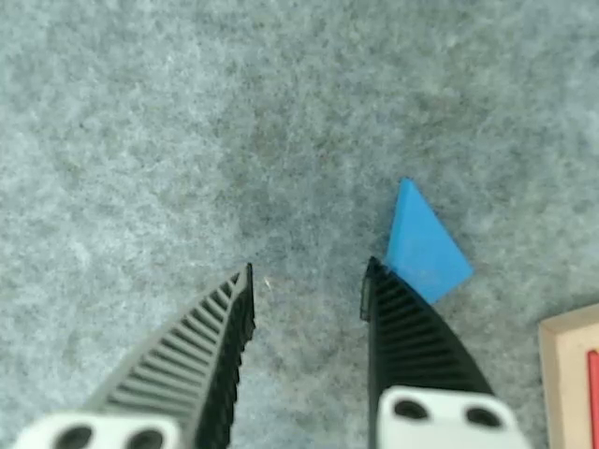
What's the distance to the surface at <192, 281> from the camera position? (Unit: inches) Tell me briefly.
The surface at <192, 281> sits about 5.0 in away.
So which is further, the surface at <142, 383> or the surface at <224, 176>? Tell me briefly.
The surface at <224, 176> is further away.
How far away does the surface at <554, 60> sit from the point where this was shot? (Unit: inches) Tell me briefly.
4.6 in or so.
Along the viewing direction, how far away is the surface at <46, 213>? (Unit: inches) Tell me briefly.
Estimated at 4.7 in.
